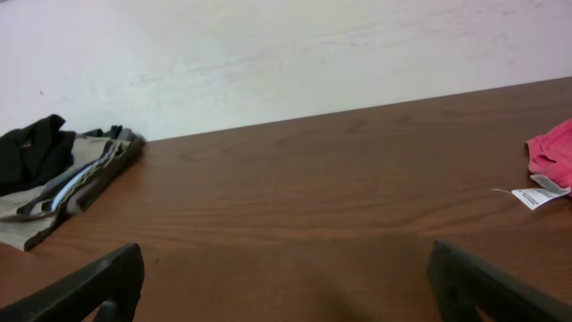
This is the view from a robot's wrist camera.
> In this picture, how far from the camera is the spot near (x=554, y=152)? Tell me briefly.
Its depth is about 32.6 centimetres.
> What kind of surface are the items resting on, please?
A brown wood-grain tabletop
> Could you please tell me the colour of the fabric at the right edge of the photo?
The fabric at the right edge is pinkish red.
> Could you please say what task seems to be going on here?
The gripper seems to be getting ready to handle the cloth items on the table.
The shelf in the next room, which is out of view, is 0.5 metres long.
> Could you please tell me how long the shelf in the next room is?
0.5 metres
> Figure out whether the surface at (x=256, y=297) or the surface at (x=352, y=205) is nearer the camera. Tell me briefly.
The surface at (x=256, y=297) is nearer.
